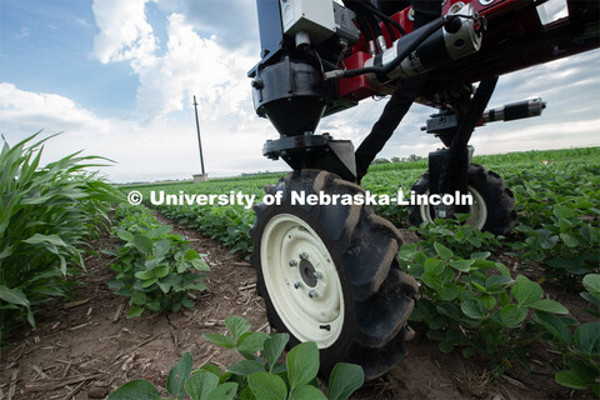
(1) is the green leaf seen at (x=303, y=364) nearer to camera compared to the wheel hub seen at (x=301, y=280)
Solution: Yes
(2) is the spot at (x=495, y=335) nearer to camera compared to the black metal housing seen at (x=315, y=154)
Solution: Yes
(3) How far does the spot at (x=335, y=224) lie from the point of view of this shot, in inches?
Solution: 27.0 inches
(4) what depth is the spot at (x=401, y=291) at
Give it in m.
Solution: 0.680 metres
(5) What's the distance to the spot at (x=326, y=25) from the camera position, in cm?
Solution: 86.5 centimetres
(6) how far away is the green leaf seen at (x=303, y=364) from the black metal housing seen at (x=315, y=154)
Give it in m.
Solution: 0.542 metres
